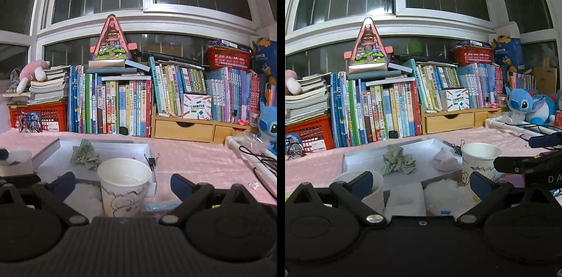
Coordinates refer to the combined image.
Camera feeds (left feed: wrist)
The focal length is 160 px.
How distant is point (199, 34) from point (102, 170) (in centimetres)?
78.8

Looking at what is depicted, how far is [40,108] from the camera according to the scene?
1.995 ft

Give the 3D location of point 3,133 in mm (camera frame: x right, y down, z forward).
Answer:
(-668, -22, 579)

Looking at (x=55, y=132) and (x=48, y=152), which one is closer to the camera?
(x=48, y=152)

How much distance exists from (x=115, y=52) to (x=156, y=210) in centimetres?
64.2

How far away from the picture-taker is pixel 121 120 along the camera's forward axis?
0.672m

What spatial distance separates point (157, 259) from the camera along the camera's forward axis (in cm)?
3.7

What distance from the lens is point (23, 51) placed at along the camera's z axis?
0.666m

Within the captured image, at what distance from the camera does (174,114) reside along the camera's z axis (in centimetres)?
65.4

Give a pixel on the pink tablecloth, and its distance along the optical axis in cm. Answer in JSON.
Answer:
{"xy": [190, 157], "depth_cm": 46.2}

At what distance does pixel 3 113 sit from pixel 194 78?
36.85 inches

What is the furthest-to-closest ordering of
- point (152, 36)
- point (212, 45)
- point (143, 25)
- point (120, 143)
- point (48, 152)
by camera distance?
point (152, 36) → point (143, 25) → point (212, 45) → point (120, 143) → point (48, 152)

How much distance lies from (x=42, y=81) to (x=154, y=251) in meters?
0.745

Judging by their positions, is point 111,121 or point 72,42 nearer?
point 111,121

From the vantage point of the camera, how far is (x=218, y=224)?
5.0 cm

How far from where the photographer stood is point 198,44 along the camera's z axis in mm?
731

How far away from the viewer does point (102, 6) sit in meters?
0.704

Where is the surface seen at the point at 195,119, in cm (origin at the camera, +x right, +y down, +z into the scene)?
(22.4, -7.2, 59.1)
